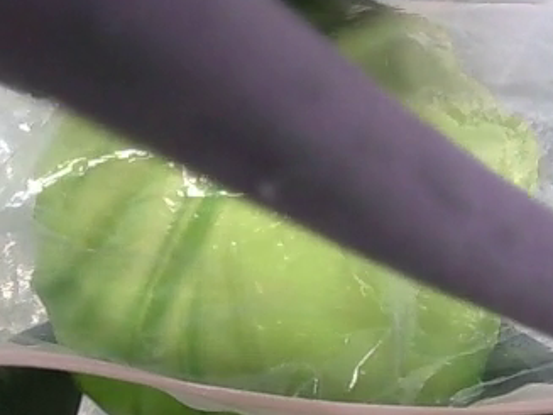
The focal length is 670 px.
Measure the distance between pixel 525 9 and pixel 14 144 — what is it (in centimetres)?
15.0

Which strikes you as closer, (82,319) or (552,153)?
(82,319)

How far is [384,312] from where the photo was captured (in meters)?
0.114

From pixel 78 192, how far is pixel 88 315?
0.022m

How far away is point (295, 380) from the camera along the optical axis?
112 mm

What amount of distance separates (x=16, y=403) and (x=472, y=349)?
0.081m

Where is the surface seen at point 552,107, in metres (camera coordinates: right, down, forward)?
(0.080, -0.029, 0.192)

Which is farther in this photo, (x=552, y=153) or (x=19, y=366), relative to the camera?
(x=552, y=153)

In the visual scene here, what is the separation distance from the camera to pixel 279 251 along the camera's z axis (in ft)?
0.376

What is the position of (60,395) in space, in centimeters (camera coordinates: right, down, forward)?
(-4.4, 3.8, 13.4)

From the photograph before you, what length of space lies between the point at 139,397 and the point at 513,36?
14.5 cm

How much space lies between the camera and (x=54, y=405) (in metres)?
0.131

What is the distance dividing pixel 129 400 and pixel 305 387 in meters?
0.039

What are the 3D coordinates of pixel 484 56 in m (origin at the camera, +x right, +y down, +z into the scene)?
(0.060, -0.043, 0.193)

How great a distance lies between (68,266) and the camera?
0.385ft

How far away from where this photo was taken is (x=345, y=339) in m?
0.112

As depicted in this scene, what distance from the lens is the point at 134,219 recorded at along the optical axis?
11.6cm

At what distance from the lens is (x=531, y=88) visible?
0.192 m

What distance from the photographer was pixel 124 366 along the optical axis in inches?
4.46
